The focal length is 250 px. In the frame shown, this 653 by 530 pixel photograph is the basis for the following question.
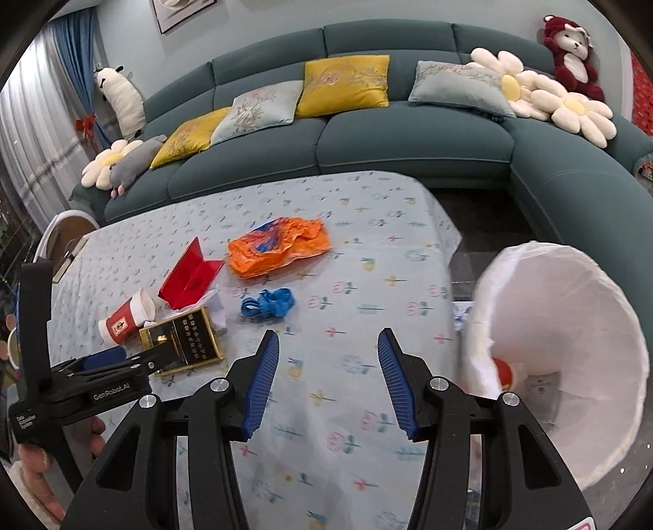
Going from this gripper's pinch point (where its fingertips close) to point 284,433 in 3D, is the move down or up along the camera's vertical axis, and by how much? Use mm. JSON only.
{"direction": "down", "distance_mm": 91}

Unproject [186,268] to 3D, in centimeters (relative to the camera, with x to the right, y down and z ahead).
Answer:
(-19.0, -0.7, 30.1)

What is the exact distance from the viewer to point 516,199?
68.1 centimetres

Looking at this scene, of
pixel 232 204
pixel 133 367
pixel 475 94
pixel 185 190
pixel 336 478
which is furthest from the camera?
pixel 185 190

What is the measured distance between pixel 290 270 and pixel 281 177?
654 mm

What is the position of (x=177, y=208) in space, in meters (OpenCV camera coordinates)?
(-0.358, -0.156, 0.511)

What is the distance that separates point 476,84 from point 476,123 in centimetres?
22.5

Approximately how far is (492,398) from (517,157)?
0.83m

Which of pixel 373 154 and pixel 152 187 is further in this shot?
pixel 152 187

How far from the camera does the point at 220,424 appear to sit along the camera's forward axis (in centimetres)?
6.0

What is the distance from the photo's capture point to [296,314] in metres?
0.25

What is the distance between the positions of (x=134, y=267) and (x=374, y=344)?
0.46m

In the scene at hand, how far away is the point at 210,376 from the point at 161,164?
1.31 m

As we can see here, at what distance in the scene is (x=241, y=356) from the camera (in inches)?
8.95

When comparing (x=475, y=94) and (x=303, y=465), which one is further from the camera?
(x=475, y=94)

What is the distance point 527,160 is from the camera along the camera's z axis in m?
0.54

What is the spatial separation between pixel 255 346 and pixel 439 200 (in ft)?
3.48

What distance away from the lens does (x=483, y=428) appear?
0.203 ft

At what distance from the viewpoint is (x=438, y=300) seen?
224mm

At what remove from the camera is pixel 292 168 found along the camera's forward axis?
0.82 m

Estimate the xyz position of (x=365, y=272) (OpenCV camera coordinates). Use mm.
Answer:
(39, -1, 267)

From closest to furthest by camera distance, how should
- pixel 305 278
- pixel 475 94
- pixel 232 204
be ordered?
pixel 305 278 < pixel 232 204 < pixel 475 94

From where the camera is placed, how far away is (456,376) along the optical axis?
0.17 meters

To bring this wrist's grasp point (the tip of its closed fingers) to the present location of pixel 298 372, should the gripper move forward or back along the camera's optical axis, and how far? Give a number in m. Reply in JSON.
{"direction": "forward", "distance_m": 0.079}

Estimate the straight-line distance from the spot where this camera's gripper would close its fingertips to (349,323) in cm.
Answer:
10.3

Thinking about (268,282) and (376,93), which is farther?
(376,93)

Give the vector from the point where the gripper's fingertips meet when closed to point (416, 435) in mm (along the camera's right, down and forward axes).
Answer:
(26, 14, -66)
